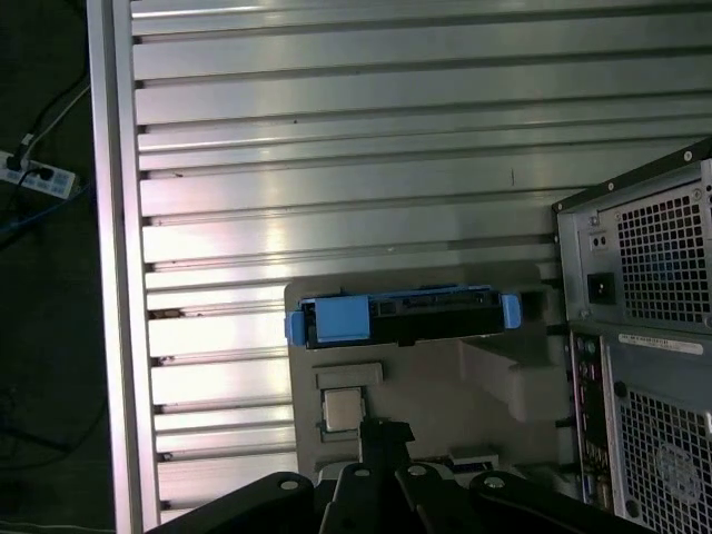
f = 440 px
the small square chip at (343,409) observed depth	0.355 metres.
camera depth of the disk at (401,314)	0.222 metres.
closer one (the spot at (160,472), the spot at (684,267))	The spot at (684,267).
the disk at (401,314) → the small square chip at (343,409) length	0.164 metres.
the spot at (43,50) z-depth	1.227 metres.
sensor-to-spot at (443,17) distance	0.391 metres.
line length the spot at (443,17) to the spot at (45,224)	1.220 metres.
